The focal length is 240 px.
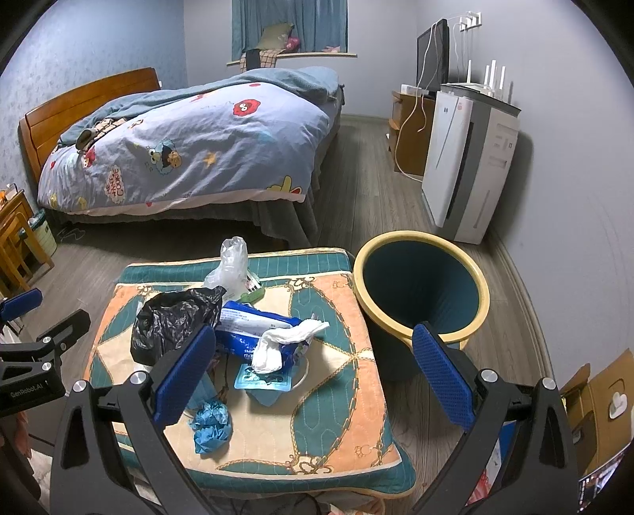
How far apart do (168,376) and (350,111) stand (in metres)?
3.179

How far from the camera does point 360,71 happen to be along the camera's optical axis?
2195 mm

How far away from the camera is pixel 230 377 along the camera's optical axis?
0.300 meters

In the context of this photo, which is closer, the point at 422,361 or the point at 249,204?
the point at 422,361

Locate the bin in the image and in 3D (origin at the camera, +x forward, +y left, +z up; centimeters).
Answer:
(422, 289), at (53.7, -25.8, -7.1)

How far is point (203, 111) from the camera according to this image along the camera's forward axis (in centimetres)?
55.7

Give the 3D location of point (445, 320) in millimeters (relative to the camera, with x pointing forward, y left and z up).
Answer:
(487, -299, -138)

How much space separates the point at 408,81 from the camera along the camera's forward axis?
2.128 m

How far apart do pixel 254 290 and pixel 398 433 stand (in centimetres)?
43.3

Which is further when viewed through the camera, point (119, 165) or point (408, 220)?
point (408, 220)

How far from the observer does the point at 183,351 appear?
0.265 ft

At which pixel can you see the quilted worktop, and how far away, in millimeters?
(340, 312), 379 millimeters

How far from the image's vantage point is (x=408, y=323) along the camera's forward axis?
0.600 metres

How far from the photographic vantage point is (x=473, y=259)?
809 millimetres

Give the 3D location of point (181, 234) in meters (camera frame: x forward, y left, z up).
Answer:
(0.918, 0.557, 0.105)

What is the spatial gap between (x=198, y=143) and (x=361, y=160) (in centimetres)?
118.7

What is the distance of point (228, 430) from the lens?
0.775ft

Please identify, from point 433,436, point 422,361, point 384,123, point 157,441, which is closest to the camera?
point 157,441

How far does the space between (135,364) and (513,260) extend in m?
1.112
